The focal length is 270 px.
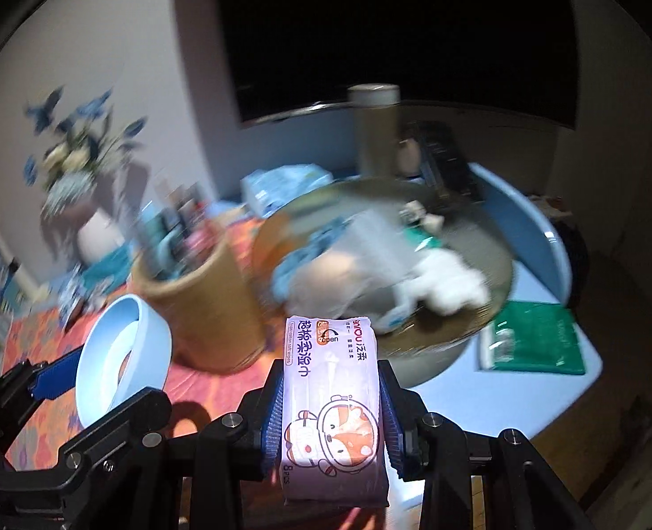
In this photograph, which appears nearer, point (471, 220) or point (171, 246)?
point (171, 246)

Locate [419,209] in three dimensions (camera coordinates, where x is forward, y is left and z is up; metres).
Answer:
(0.335, -0.120, 0.074)

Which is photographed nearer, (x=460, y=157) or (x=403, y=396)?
(x=403, y=396)

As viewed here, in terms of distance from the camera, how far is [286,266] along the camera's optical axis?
0.294 m

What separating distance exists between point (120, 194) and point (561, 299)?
0.804 m

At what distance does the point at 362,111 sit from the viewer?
367 mm

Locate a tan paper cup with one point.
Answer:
(205, 311)

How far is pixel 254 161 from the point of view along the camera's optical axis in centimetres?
53.4

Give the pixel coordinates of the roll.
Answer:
(121,360)

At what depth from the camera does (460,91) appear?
1.422ft

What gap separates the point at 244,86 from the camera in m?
0.353

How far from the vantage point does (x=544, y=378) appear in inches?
7.53

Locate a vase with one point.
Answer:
(94, 231)

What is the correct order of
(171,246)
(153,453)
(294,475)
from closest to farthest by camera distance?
1. (153,453)
2. (294,475)
3. (171,246)

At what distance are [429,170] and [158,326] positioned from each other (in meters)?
0.378

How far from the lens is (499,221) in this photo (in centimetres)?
34.6

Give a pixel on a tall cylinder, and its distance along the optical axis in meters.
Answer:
(376, 133), 0.385 meters

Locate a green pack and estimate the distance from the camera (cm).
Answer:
[534, 338], 21.7 cm

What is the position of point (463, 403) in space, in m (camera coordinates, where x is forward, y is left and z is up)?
(0.194, -0.121, -0.117)

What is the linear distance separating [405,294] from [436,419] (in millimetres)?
177

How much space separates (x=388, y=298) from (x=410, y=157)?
37.8 centimetres

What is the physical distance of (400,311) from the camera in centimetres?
23.9
